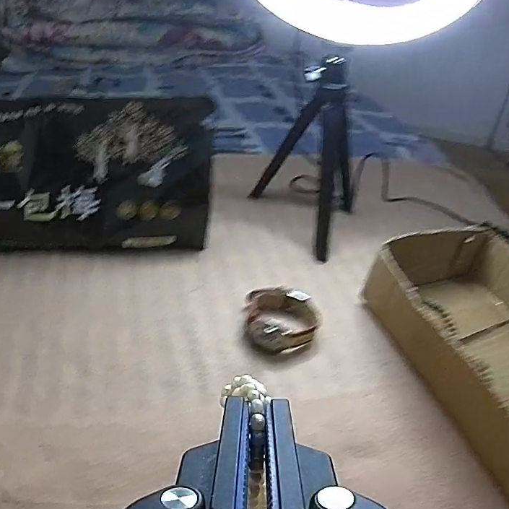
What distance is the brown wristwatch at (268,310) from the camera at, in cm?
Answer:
37.3 cm
